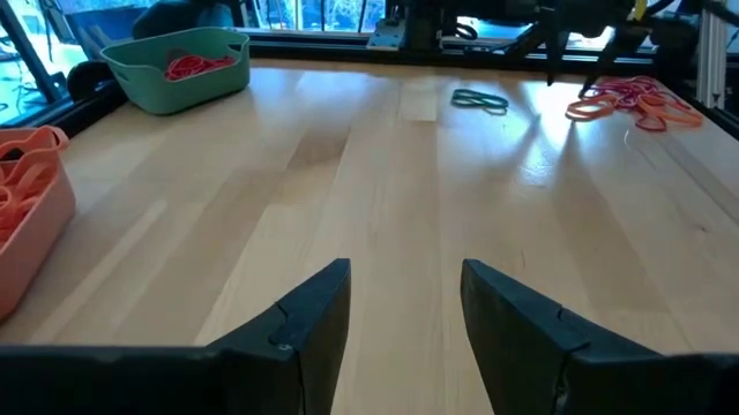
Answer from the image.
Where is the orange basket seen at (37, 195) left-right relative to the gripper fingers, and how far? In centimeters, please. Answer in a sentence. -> The sideways correction needed to align the end effector with the orange basket seen at (37, 195) is 24.6 cm left.
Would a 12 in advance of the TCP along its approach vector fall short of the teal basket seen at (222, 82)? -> Yes
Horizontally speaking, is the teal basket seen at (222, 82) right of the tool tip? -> No
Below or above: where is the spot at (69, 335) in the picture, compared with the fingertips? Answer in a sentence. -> The spot at (69, 335) appears below the fingertips in the picture.
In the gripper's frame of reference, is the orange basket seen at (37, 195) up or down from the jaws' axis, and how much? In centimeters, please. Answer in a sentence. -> The TCP, moving up or down in the tool frame to center on the orange basket seen at (37, 195), needs to go 2.3 cm down.
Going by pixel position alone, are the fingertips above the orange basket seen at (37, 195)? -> No.
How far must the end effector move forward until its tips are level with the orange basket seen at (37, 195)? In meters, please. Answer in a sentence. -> Only counting the approach direction, the orange basket seen at (37, 195) is forward of the fingertip plane by 0.150 m.
